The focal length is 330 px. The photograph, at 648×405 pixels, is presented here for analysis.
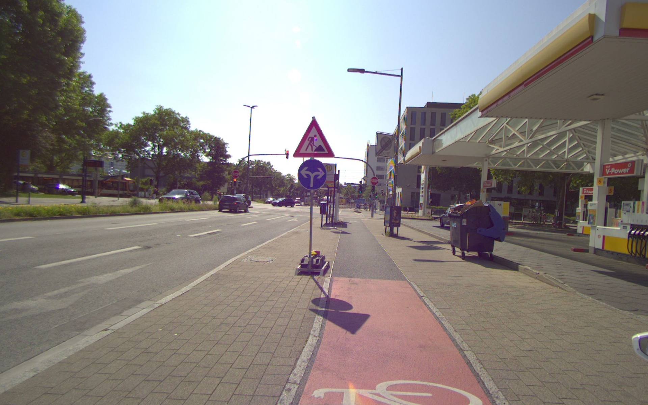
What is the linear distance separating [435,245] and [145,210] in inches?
662

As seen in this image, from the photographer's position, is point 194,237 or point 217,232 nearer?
point 194,237

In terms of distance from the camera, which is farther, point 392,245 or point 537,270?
point 392,245

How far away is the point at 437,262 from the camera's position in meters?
7.94

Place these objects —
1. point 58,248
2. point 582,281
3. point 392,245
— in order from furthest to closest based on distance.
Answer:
point 392,245 > point 58,248 > point 582,281

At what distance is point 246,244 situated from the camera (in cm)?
1061

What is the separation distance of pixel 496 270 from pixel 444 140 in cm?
1805

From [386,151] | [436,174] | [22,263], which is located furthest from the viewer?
[436,174]

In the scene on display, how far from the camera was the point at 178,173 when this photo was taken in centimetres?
7809

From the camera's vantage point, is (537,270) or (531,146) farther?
(531,146)

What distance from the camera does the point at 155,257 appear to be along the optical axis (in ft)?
24.6

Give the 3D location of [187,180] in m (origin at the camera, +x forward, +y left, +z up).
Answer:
(78.69, 32.85, 5.59)

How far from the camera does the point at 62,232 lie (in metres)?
9.87

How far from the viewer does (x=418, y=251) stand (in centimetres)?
958

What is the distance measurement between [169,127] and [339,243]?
7125cm

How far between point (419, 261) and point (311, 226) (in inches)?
355

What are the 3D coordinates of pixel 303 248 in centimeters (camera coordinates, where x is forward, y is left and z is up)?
(943, 66, -120)

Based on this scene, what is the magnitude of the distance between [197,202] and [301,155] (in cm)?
2310

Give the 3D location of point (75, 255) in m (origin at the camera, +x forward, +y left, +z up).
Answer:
(7.10, 5.36, -1.04)

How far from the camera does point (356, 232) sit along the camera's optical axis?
1451 centimetres

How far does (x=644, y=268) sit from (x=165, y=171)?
264 feet

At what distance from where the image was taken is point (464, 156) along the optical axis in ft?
82.8

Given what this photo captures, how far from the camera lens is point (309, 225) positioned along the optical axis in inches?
694
